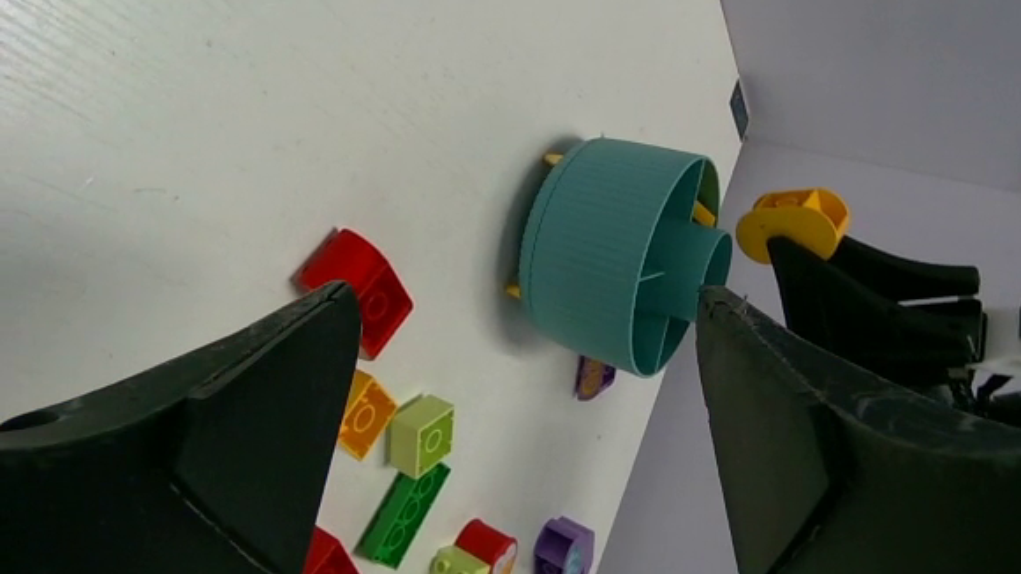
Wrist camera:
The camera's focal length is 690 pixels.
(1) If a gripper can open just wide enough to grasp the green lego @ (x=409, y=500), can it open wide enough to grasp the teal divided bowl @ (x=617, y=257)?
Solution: No
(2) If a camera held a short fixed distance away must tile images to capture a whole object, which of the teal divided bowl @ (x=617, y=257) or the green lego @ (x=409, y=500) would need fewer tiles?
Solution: The green lego
